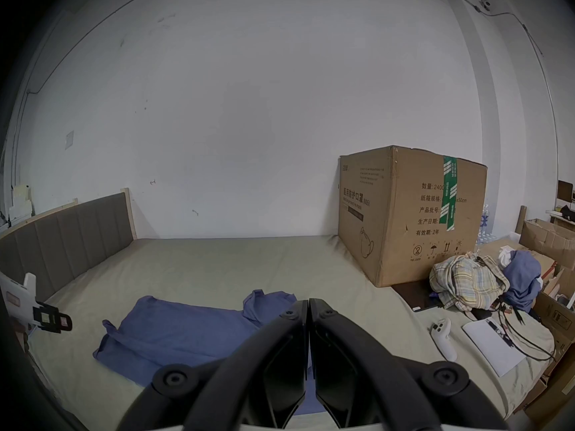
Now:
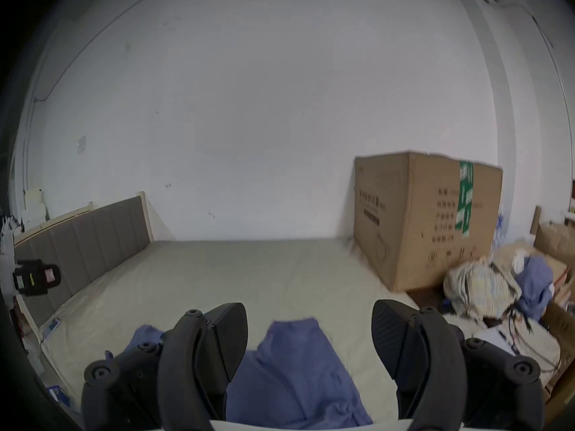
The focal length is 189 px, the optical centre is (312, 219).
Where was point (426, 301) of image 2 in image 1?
[413, 295]
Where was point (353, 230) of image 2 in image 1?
[337, 228]
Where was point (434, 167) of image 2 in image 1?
[418, 161]
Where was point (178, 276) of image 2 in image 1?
[161, 272]
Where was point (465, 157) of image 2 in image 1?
[449, 155]
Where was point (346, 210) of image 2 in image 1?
[330, 208]
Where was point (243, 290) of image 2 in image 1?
[226, 286]
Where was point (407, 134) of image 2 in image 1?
[391, 134]
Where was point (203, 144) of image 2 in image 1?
[189, 141]
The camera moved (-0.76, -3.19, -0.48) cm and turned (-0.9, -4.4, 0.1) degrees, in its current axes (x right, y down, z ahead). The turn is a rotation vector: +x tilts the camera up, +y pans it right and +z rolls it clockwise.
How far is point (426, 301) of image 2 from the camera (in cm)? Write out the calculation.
Match in image 1: (413, 295)
Lens distortion: too large to triangulate
Estimated depth ≈ 55.9 cm
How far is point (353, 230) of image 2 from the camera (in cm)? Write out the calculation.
Match in image 1: (337, 228)
Lens distortion: small
Corrected for the turn = (337, 228) rotated by (0.9, 4.4, -0.1) degrees = (352, 225)
Disparity in y = 225 − 230 = -5 px, too small to triangulate
Estimated depth ≈ 122.2 cm
